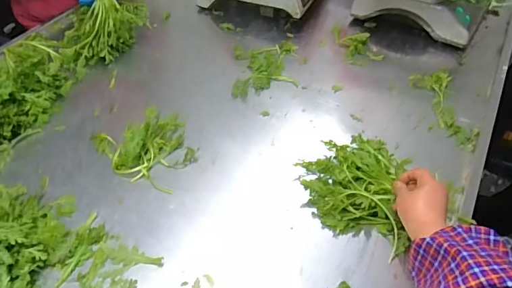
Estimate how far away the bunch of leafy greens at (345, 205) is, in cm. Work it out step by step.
Opposite edges: (388, 149), (388, 260)
True span ~ 18.9 cm
Span in the image = 260 - 149 = 111 px
Focal length ~ 390 px
Depth = focal length * true span / span in the image = 390 * 18.9 / 111 = 66.4 cm
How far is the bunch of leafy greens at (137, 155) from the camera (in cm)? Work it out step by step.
Opposite edges: (99, 152), (177, 115)
True span ~ 15.8 cm
Span in the image = sqrt((177 - 99)**2 + (152 - 115)**2) = 86 px
Depth = focal length * true span / span in the image = 390 * 15.8 / 86 = 71.7 cm
